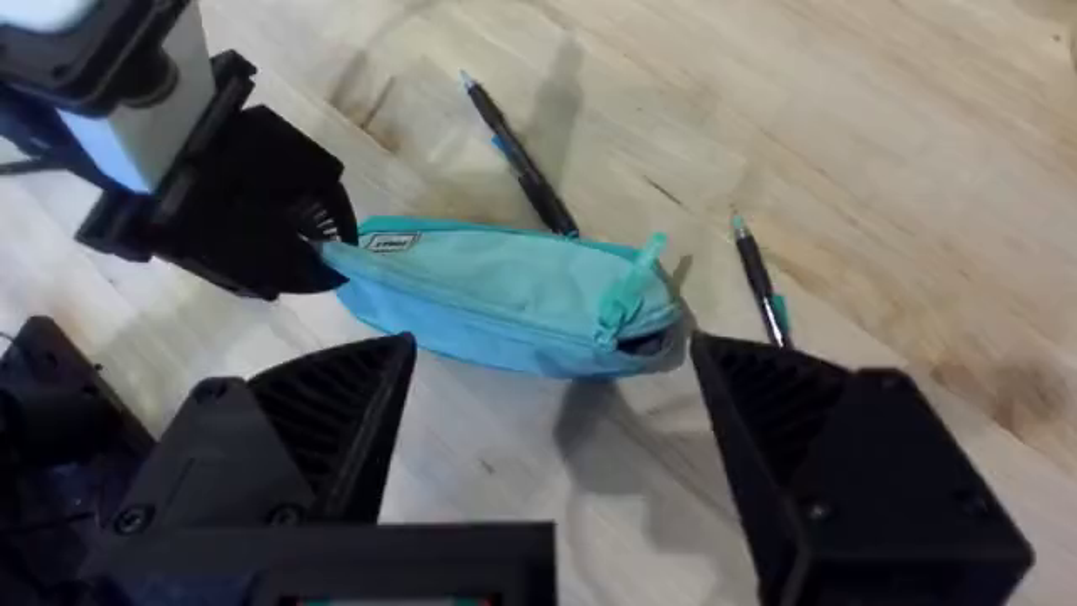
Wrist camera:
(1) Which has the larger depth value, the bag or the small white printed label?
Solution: small white printed label
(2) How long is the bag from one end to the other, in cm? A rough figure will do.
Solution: 19
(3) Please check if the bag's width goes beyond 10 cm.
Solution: no
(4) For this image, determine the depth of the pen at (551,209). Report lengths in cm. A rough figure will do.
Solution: 40
